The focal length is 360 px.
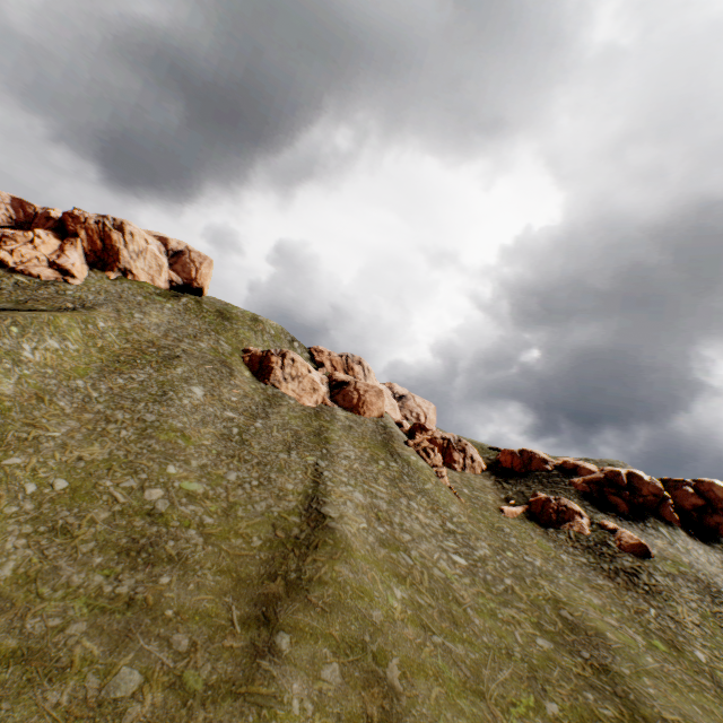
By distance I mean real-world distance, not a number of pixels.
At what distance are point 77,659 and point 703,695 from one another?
115 feet

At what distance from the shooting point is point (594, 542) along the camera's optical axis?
38.2m

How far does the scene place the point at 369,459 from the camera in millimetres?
42031

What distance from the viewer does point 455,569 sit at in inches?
1152

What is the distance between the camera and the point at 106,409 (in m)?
33.2

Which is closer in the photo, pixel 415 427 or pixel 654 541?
pixel 654 541

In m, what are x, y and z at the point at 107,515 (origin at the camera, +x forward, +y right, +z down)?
(23.20, -16.28, 9.90)

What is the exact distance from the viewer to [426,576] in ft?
87.1

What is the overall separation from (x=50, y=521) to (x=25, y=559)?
289 centimetres

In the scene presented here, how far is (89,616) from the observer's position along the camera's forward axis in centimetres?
1709

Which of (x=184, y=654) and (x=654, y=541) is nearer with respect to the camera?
(x=184, y=654)

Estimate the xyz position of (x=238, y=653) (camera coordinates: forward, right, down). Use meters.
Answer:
(16.88, -5.72, 13.63)

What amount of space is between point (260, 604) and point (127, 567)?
7.75 m

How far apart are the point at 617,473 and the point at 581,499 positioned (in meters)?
6.18

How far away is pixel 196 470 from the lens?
1190 inches

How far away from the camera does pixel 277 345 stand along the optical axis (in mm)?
75750

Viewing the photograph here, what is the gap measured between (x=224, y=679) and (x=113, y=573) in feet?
28.6

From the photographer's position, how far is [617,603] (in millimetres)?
30094

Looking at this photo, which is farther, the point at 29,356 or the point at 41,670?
the point at 29,356

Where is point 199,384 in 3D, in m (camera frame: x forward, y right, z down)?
(44.16, -19.80, 2.83)

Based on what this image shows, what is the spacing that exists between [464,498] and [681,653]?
21145mm

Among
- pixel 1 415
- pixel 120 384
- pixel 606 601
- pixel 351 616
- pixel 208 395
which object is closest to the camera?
pixel 351 616

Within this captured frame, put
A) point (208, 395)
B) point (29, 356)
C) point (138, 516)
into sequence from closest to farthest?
point (138, 516), point (29, 356), point (208, 395)
